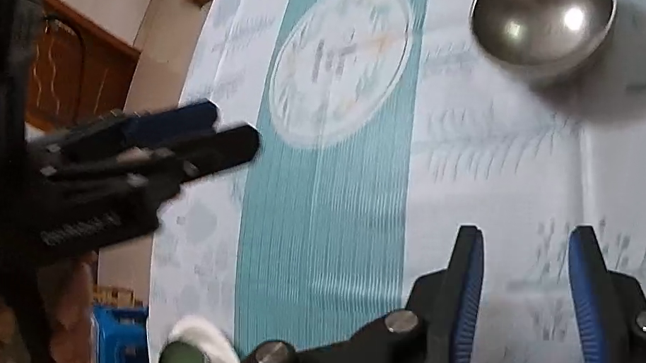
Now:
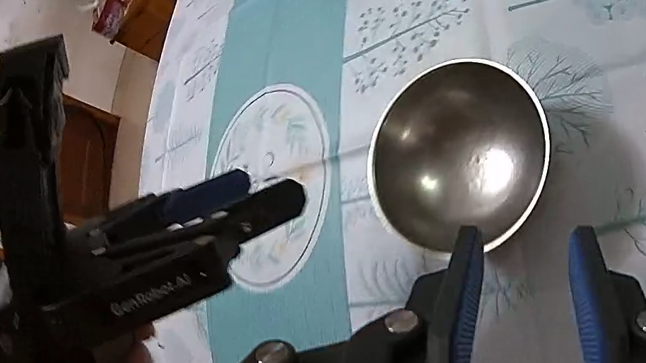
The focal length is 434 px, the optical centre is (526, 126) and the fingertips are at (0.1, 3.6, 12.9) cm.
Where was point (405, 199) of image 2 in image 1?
[496, 43]
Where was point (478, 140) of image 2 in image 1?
[560, 5]
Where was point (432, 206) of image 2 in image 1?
[517, 49]
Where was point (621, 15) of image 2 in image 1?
out of view
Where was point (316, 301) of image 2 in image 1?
[378, 147]
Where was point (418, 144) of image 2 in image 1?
[512, 6]
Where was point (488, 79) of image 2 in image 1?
out of view
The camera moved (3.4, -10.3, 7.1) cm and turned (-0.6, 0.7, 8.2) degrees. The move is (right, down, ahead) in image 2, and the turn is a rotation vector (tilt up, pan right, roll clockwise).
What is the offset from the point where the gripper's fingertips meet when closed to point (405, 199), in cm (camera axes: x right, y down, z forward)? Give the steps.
Same point in image 1: (496, 43)
Lens distortion: small
Without the rotation = (496, 43) rotated by (0.6, -0.7, -8.2) degrees = (479, 44)
Disparity in y = 44 - 199 = -155 px
Pixels from centre = 44 - 126 = -82 px
Depth = (focal length * move down - pixels from centre * move ahead) / disparity = (434 * (-10.3) - (-82) * 7.1) / (-155) = (-4470.2 - (-582.2)) / (-155) = -3888 / (-155) = 25.1 cm
Right of the camera: about -7.2 cm
Down from the camera: about 4.4 cm
Offset = (right, down, depth) - fingertips = (-7.2, 4.4, 25.1) - (0.1, 3.6, 12.9) = (-7.3, 0.8, 12.2) cm
Would closing now pinch that exact spot? no
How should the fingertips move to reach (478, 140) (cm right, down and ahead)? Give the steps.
Same point in image 1: (560, 5)
Lens distortion: small
Without the rotation = (560, 5) rotated by (0.6, -0.7, -8.2) degrees = (537, -3)
Disparity in y = -3 - 140 = -143 px
Pixels from centre = -3 - 126 = -129 px
Depth = (focal length * move down - pixels from centre * move ahead) / disparity = (434 * (-10.3) - (-129) * 7.1) / (-143) = (-4470.2 - (-915.9)) / (-143) = -3554.3 / (-143) = 24.9 cm
Right of the camera = (x - centre x) * depth / focal length = (478 - 526) * 24.9 / 434 = -2.8 cm
Down from the camera = (y - centre y) * depth / focal length = (140 - 126) * 24.9 / 434 = 0.8 cm
Offset = (right, down, depth) - fingertips = (-2.8, 0.8, 24.9) - (0.1, 3.6, 12.9) = (-2.9, -2.8, 12.0) cm
Would closing now pinch that exact spot? no
